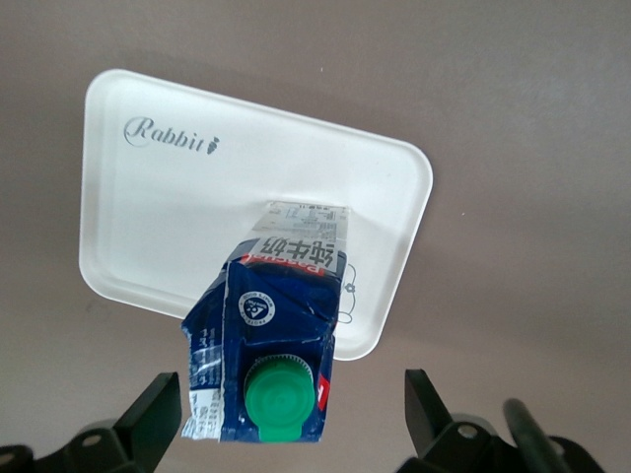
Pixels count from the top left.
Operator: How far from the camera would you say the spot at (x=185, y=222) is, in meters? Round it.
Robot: ~0.37 m
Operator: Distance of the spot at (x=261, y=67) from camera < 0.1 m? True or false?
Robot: false
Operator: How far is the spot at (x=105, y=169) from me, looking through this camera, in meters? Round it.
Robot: ~0.36 m
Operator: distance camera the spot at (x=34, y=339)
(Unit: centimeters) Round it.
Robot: ~43 cm
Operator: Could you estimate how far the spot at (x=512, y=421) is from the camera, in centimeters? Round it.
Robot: ~13 cm
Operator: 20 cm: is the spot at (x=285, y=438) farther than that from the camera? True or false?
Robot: false
